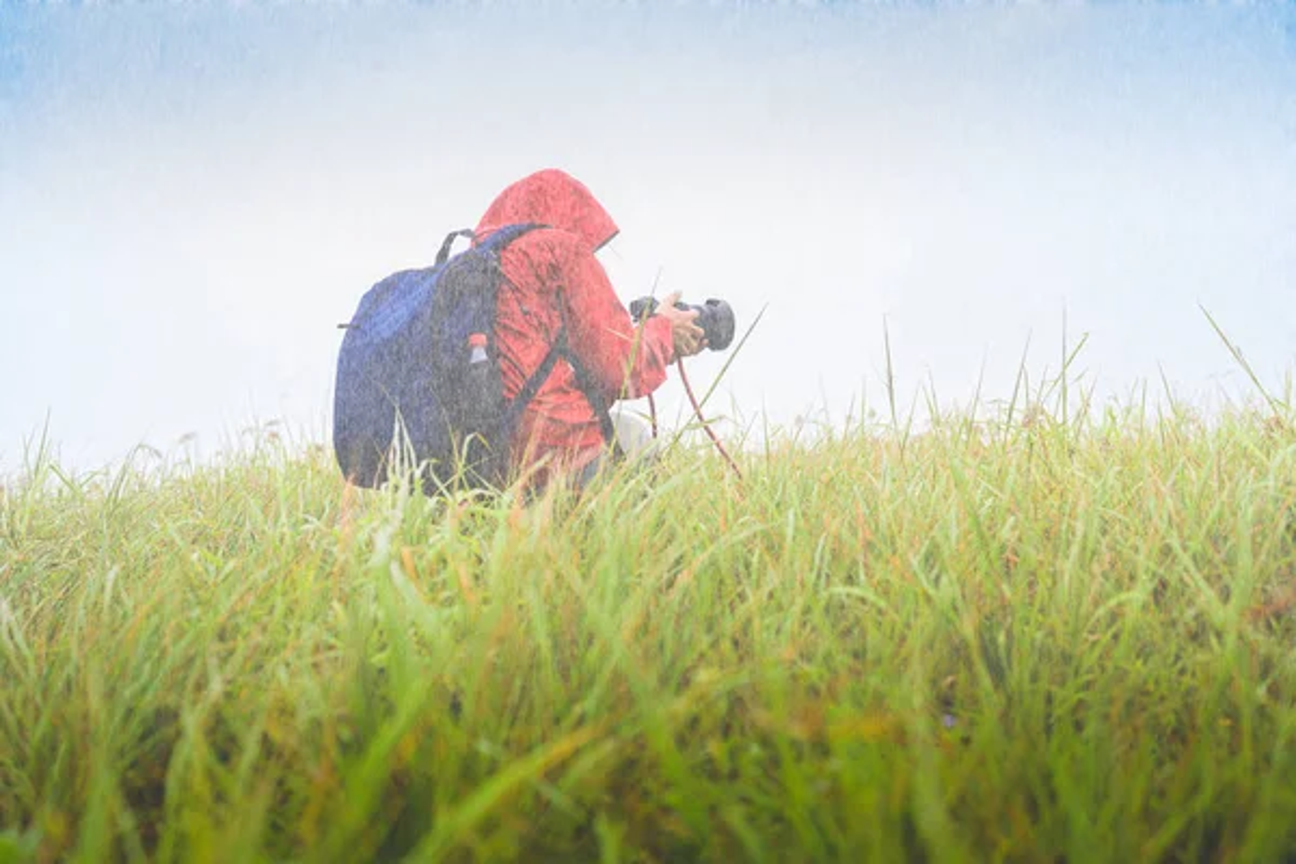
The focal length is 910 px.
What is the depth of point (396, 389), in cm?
149.0
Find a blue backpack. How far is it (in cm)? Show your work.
Pixel: (435, 374)
Edge pixels: (374, 487), (504, 227)
Size in pixels = sqrt((504 - 374)**2 + (487 - 227)**2) = 291 px
True size ~ 46.7 cm
Depth = focal length * true size / size in pixels = 910 * 46.7 / 291 = 146.0 cm
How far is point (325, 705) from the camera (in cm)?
76.8
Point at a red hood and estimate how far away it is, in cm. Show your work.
Pixel: (551, 208)
Edge pixels: (495, 199), (610, 217)
Size in pixels = sqrt((610 - 495)**2 + (217 - 199)**2) = 116 px
True size ~ 22.2 cm
Depth = focal length * true size / size in pixels = 910 * 22.2 / 116 = 174.2 cm
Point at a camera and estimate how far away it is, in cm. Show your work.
Pixel: (707, 318)
Edge pixels: (631, 303), (733, 327)
Size in pixels = sqrt((733 - 631)**2 + (327 - 303)**2) = 105 px
True size ~ 20.9 cm
Depth = focal length * true size / size in pixels = 910 * 20.9 / 105 = 181.1 cm
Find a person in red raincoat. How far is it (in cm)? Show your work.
Pixel: (586, 318)
Edge pixels: (547, 169), (592, 465)
Size in pixels = sqrt((592 - 547)**2 + (465 - 169)**2) = 299 px
True size ~ 50.9 cm
Depth = focal length * true size / size in pixels = 910 * 50.9 / 299 = 154.9 cm
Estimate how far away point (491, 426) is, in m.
1.47
